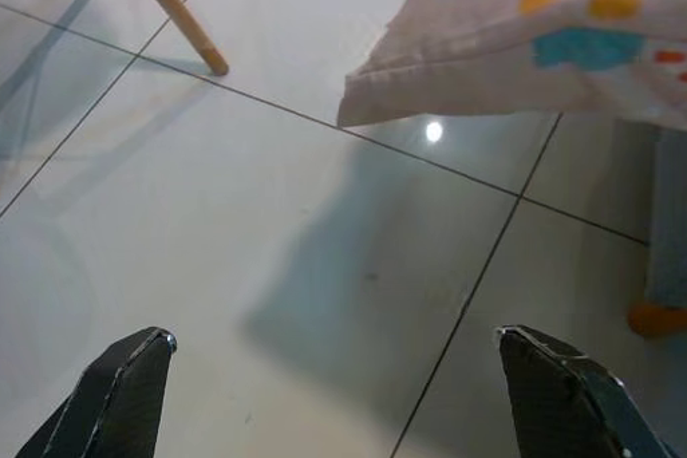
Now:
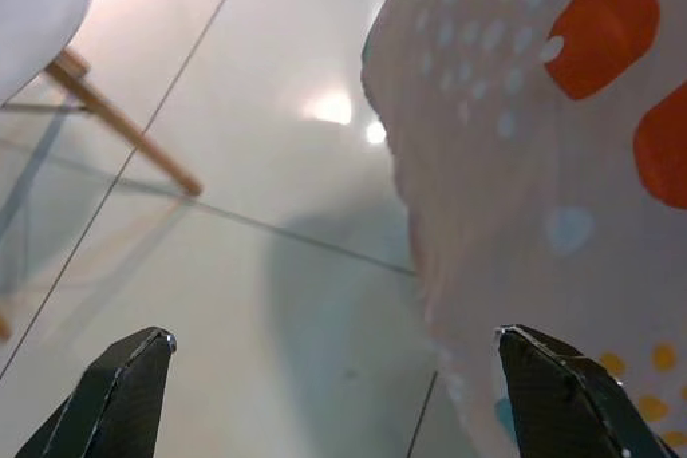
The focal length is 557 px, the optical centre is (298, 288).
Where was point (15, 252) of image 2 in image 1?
[16, 120]
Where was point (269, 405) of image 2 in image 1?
[270, 302]
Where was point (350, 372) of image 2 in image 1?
[369, 276]
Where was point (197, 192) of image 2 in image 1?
[223, 72]
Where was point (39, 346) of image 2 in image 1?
[24, 217]
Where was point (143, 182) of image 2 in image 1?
[165, 61]
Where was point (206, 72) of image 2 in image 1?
out of view
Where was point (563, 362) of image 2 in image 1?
on the gripper
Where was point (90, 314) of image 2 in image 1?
[84, 188]
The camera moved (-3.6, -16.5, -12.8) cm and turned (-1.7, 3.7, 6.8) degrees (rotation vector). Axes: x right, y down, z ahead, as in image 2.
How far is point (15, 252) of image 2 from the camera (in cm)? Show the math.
In image 1: (16, 120)
Lens distortion: small
Corrected for the turn = (16, 120) rotated by (1.7, -3.7, -6.8) degrees = (-54, 134)
Disparity in y = 134 − 252 = -118 px
Pixels from centre = 134 − 288 = -154 px
Depth = (focal length × move down − pixels from centre × move ahead) ÷ disparity = (557 × (-16.5) − (-154) × (-12.8)) ÷ (-118) = (-9190.5 − 1971.2) ÷ (-118) = -11161.7 ÷ (-118) = 94.6 cm
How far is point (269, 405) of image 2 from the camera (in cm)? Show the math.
In image 1: (270, 302)
Lens distortion: small
Corrected for the turn = (270, 302) rotated by (1.7, -3.7, -6.8) degrees = (235, 291)
Disparity in y = 291 − 405 = -114 px
Pixels from centre = 291 − 288 = 3 px
Depth = (focal length × move down − pixels from centre × move ahead) ÷ disparity = (557 × (-16.5) − 3 × (-12.8)) ÷ (-114) = (-9190.5 − (-38.4)) ÷ (-114) = -9152.1 ÷ (-114) = 80.3 cm
